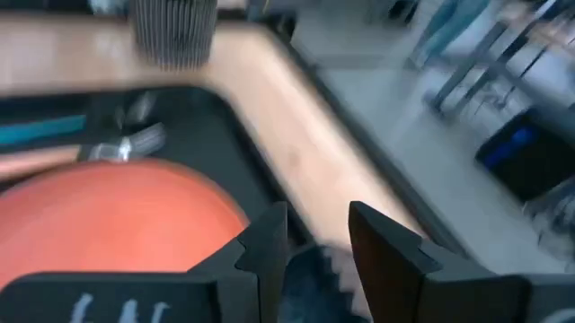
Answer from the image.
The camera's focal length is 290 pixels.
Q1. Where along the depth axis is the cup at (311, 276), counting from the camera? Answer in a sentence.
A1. The z-distance from the camera to the cup at (311, 276) is 23.9 centimeters.

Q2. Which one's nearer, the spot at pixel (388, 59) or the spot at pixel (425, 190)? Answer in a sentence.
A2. Of the spot at pixel (425, 190) and the spot at pixel (388, 59), the one nearer the lens is the spot at pixel (425, 190).

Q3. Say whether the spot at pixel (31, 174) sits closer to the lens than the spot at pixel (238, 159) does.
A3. yes

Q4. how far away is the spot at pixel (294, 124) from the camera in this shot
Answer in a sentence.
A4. From the lens, the spot at pixel (294, 124) is about 47.6 centimeters away.

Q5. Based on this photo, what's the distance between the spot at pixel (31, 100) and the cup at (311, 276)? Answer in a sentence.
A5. The distance separating the spot at pixel (31, 100) and the cup at (311, 276) is roughly 36.9 centimeters.

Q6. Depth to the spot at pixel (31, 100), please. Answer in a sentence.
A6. Looking through the camera, the spot at pixel (31, 100) is about 33.1 centimeters away.

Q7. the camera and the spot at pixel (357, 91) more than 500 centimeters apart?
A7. no

